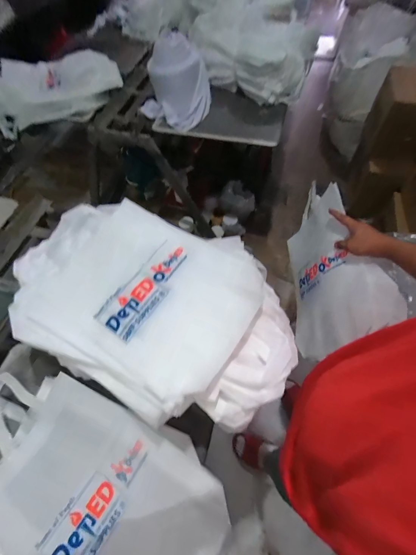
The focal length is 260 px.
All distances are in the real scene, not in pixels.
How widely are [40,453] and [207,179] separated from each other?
62.03 inches

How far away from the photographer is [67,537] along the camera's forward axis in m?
0.457

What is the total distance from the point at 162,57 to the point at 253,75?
1.371 feet

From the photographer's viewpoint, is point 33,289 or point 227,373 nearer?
point 227,373

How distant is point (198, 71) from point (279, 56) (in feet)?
1.165

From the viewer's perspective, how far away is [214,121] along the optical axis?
3.827 feet

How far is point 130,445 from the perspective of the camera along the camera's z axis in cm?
51.4

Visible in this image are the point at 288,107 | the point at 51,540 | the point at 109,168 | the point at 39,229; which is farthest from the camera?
the point at 109,168

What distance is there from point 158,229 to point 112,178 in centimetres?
150.3

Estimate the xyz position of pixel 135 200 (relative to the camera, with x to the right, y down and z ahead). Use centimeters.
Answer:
(-56.1, -60.2, 203.4)

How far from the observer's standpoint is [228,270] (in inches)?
20.31

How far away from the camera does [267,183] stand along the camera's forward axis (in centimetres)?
165.9

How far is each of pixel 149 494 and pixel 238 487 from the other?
85.0cm

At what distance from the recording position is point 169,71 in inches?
41.27

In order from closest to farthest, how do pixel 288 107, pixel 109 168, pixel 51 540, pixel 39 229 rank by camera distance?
pixel 51 540 < pixel 39 229 < pixel 288 107 < pixel 109 168

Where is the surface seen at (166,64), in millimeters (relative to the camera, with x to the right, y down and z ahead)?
(-162, -841, 1034)

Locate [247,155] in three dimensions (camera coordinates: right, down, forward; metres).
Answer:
(0.216, -0.672, 1.444)

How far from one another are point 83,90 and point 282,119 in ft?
3.256

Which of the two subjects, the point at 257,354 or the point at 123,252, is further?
the point at 123,252

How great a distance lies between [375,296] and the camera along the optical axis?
1.888 feet

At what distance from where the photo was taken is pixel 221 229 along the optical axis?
1718 millimetres

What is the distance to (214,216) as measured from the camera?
1740 mm
